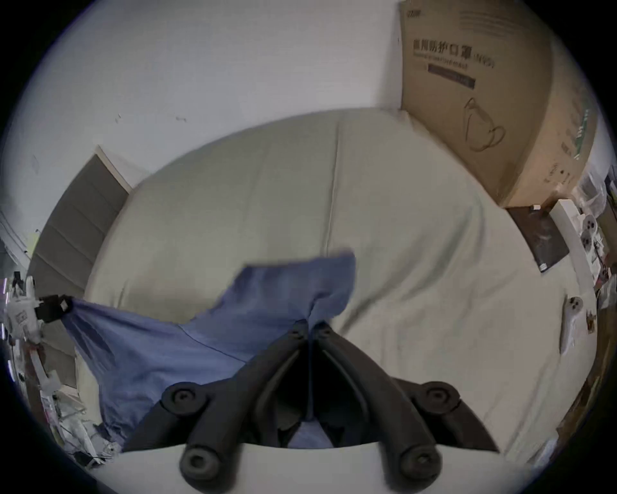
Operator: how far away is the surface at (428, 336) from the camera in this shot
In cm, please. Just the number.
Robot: 18.0
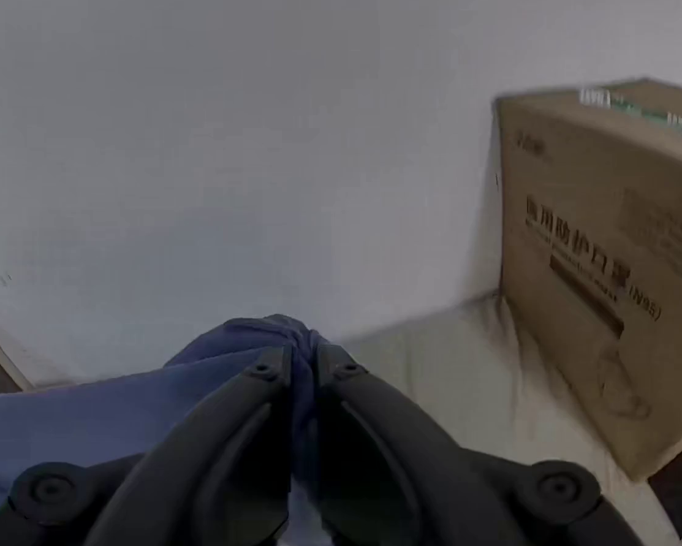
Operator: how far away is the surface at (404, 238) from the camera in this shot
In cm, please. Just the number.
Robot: 74.5
